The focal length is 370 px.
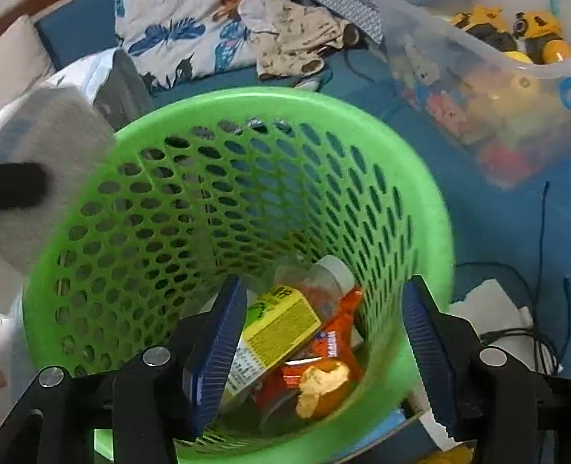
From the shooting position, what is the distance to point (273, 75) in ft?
2.889

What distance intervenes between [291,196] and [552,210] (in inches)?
16.82

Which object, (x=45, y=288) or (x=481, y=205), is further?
(x=481, y=205)

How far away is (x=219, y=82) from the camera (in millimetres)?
943

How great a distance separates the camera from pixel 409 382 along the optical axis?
0.142m

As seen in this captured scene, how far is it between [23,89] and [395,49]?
1150 mm

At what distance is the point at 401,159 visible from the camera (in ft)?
0.703

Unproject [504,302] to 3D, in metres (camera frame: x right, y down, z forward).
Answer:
(0.282, 0.100, 0.422)

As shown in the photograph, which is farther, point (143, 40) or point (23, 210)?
point (143, 40)

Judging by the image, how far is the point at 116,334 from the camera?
0.274 m

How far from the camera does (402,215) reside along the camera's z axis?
22.2 centimetres

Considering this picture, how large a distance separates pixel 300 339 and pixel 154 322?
14.7 centimetres

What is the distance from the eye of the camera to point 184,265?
1.237 ft

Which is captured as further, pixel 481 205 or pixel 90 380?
pixel 481 205

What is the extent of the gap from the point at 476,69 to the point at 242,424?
52.5cm

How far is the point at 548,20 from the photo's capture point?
0.424 metres

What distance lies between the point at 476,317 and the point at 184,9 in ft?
3.620

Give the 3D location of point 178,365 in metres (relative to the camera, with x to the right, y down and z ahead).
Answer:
(-0.025, 0.031, 0.079)

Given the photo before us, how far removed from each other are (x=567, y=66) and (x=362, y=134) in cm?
31.9

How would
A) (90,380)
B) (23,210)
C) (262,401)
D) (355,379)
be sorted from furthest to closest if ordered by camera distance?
(262,401) → (355,379) → (23,210) → (90,380)

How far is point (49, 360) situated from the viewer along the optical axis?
17.6 cm

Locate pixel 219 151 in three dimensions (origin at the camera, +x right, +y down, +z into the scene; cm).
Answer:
(-5.8, -6.8, 31.3)

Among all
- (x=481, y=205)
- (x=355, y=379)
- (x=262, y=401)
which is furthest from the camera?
(x=481, y=205)
